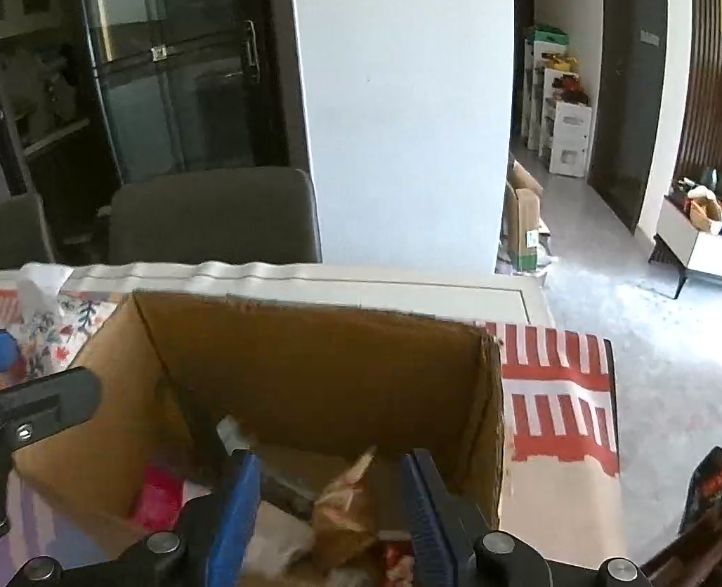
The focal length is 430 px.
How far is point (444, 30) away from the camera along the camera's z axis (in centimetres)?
102.1

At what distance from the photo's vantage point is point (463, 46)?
3.417 feet

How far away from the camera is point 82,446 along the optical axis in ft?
0.697

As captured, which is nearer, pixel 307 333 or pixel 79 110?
pixel 307 333

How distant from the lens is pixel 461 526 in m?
0.081

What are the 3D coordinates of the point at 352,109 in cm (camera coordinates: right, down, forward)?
(-1.8, -53.8, 118.7)

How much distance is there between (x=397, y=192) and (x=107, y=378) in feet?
3.862

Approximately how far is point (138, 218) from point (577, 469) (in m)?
0.701

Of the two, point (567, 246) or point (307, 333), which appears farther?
point (567, 246)

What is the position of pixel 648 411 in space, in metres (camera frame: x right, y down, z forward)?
(1.022, 0.378, 1.239)

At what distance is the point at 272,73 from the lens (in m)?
1.209

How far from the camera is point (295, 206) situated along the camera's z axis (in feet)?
2.012

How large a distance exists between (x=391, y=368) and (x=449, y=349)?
38 millimetres

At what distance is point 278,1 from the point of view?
1.004 meters

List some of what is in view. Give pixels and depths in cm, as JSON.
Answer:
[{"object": "table", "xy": [464, 282], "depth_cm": 54.6}, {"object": "box", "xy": [310, 352], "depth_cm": 25.7}]

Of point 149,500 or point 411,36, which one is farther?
point 411,36

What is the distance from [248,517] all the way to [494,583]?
6.2 cm

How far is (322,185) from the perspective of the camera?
4.370 feet
